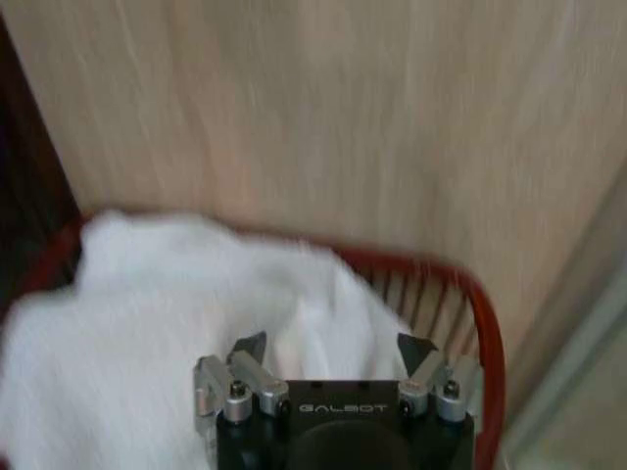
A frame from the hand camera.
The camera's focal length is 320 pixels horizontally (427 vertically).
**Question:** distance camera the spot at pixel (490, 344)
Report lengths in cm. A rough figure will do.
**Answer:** 26 cm

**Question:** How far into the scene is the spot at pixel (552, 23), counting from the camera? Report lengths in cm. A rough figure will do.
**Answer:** 21 cm

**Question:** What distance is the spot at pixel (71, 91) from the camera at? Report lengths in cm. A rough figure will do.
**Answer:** 28 cm

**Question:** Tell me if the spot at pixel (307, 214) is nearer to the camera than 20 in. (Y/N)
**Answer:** Y

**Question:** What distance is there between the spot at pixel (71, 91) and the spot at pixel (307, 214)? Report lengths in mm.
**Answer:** 231 mm

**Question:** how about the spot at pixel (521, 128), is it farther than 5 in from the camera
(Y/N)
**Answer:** Y

